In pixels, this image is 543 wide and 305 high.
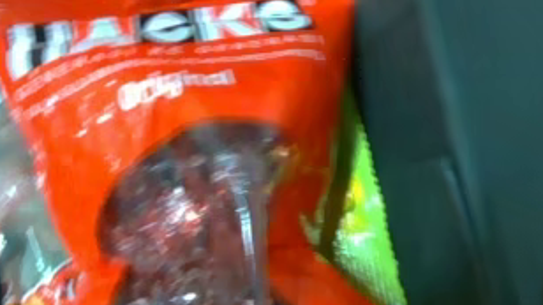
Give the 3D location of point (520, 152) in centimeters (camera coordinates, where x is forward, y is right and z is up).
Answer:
(15.3, 6.6, 0.0)

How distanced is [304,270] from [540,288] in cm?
5.9

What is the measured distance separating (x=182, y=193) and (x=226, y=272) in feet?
0.075

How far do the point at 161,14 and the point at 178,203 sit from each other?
54 millimetres

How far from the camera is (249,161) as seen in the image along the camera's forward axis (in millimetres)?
148

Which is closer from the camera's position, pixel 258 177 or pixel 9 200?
pixel 258 177

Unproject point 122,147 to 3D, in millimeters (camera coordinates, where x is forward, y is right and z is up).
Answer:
(145, -38, 2)

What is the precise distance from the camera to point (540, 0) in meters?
0.175

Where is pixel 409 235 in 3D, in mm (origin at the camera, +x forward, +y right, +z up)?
(173, 41, -24)

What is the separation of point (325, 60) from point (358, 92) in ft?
0.102

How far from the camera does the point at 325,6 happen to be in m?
0.176

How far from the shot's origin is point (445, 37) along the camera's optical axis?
0.473 feet

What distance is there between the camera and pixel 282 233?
0.153 meters

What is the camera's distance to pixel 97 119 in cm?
14.6

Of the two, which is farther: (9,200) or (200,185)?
(9,200)

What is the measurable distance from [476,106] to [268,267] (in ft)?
0.218

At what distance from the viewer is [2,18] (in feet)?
0.518

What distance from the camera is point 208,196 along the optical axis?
149 millimetres

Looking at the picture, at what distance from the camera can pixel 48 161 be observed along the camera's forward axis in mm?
153

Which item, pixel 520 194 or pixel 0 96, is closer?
pixel 520 194
